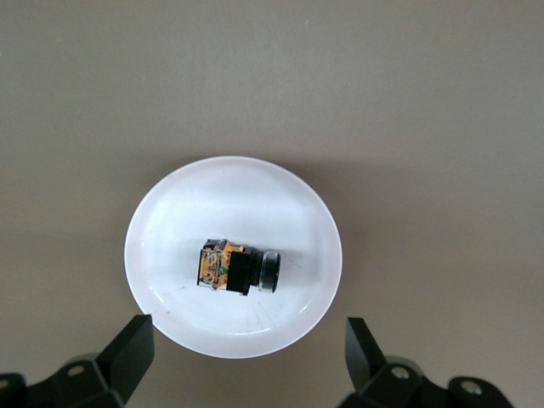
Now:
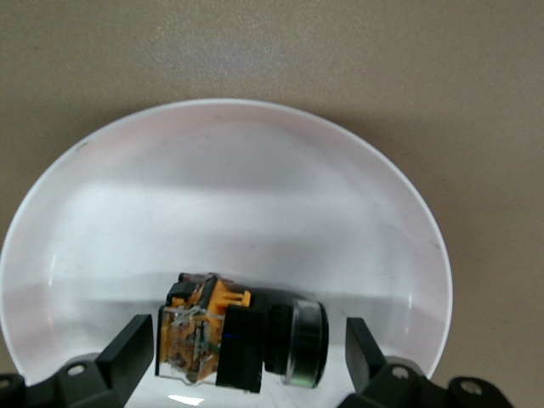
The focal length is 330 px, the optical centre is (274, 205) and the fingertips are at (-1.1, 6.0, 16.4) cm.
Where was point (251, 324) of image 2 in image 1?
[243, 258]
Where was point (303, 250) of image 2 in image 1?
[270, 227]
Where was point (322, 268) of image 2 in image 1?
[280, 236]
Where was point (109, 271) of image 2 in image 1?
[172, 237]
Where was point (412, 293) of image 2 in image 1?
[326, 250]
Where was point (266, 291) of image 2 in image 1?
[251, 247]
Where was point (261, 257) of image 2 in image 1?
[249, 230]
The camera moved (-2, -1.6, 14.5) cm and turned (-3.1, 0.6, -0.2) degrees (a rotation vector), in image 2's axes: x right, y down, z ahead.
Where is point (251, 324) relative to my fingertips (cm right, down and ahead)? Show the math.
Match in image 1: (243, 258)
Lens distortion: small
With the camera's turn undone = (243, 258) rotated by (3.1, -0.6, 0.2) degrees = (240, 240)
Disparity in y = 240 - 324 = -84 px
Pixels from centre = 240 - 205 = 35 px
Depth = (focal length * move down - pixels from centre * move ahead) / disparity = (330 * (-1.6) - 35 * 14.5) / (-84) = (-528 - 507.5) / (-84) = -1035.5 / (-84) = 12.3 cm
Right of the camera = (x - centre x) * depth / focal length = (251 - 274) * 12.3 / 330 = -0.9 cm
Down from the camera = (y - centre y) * depth / focal length = (324 - 205) * 12.3 / 330 = 4.4 cm
Offset = (right, down, depth) - fingertips = (-0.9, 4.4, 12.3) - (-1.1, 6.0, 16.4) = (0.2, -1.6, -4.1) cm
Would closing now pinch that exact spot? no
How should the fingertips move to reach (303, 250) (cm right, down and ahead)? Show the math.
Match in image 1: (270, 227)
Lens distortion: small
With the camera's turn undone = (270, 227) rotated by (3.1, -0.6, 0.2) degrees = (267, 209)
Disparity in y = 209 - 250 = -41 px
Pixels from centre = 209 - 205 = 4 px
Depth = (focal length * move down - pixels from centre * move ahead) / disparity = (330 * (-1.6) - 4 * 14.5) / (-41) = (-528 - 58) / (-41) = -586 / (-41) = 14.3 cm
Right of the camera = (x - centre x) * depth / focal length = (303 - 274) * 14.3 / 330 = 1.3 cm
Down from the camera = (y - centre y) * depth / focal length = (250 - 205) * 14.3 / 330 = 1.9 cm
Offset = (right, down, depth) - fingertips = (1.3, 1.9, 14.3) - (-1.1, 6.0, 16.4) = (2.4, -4.1, -2.1) cm
Would closing now pinch that exact spot? no
